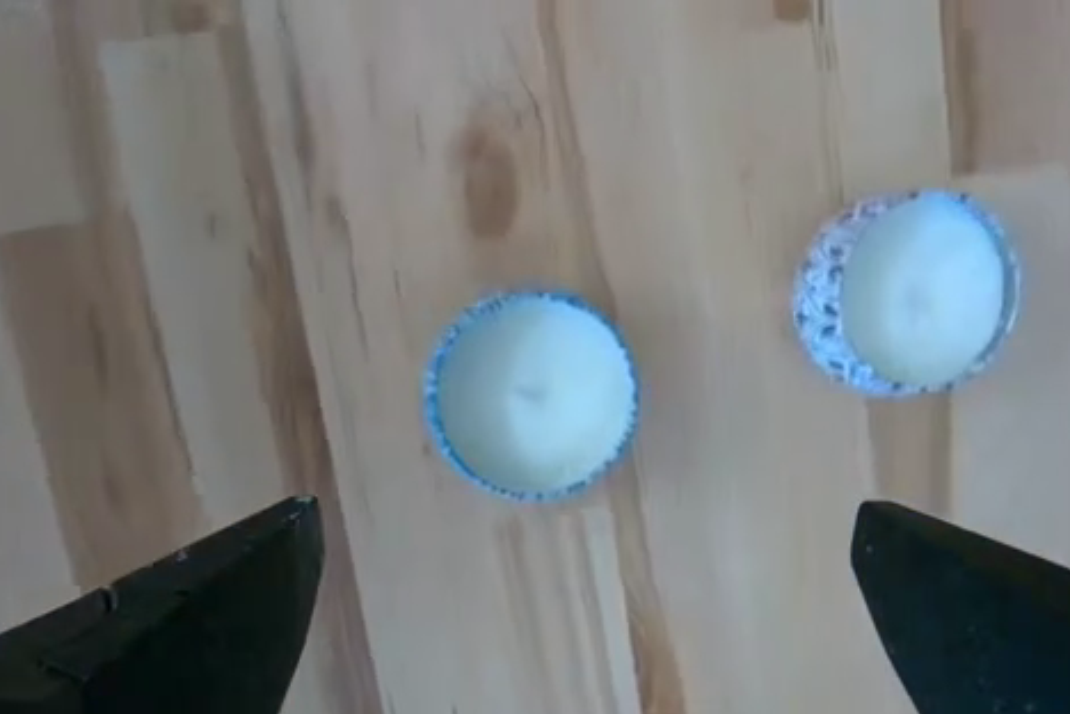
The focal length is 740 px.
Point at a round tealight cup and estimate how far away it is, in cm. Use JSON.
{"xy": [821, 284], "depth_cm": 22.0}
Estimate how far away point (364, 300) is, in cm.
23.5
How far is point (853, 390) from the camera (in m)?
0.256
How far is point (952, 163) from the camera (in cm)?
24.9
